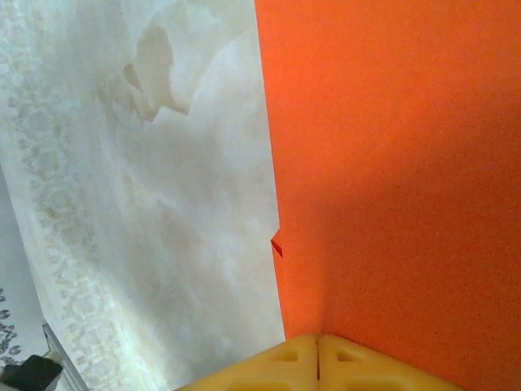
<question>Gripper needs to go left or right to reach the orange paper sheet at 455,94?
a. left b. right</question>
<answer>b</answer>
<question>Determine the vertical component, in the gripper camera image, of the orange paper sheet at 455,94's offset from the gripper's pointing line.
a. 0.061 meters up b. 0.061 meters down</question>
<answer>a</answer>
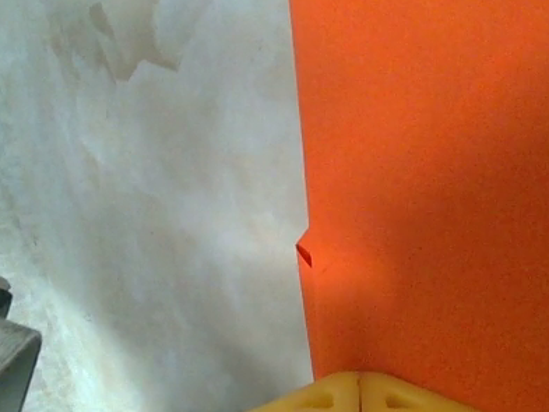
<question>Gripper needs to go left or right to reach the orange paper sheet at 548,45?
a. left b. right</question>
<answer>b</answer>
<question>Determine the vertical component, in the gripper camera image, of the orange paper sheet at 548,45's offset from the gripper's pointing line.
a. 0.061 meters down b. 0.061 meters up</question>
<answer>b</answer>
